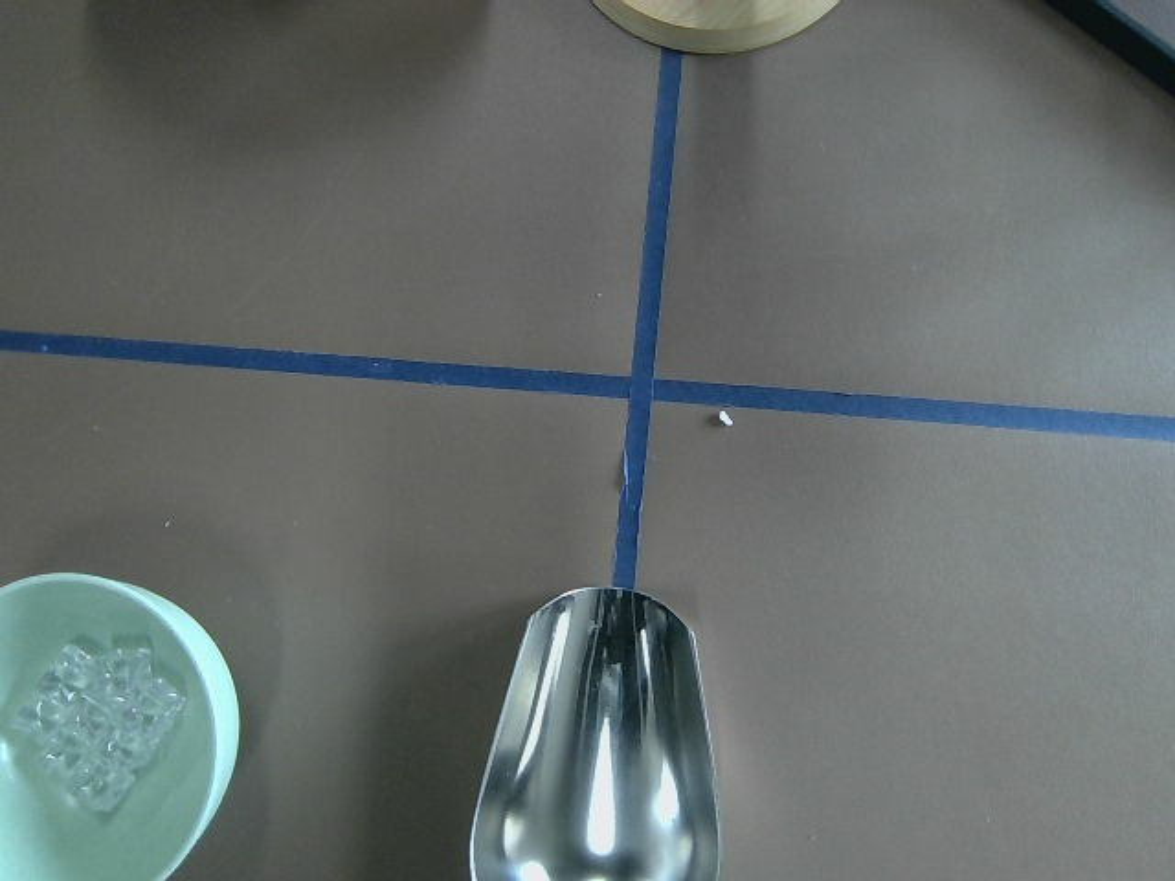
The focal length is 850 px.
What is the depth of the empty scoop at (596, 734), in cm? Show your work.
Physical span ≈ 8.8 cm
Endpoints: (496, 734), (709, 734)
Apparent span = 709 - 496 = 213 px
Distance from the camera = focal length * physical span / apparent span = 850 * 8.8 / 213 = 35.1 cm
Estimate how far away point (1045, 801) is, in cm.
35.5
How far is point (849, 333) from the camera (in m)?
0.38
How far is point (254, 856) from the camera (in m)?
0.38
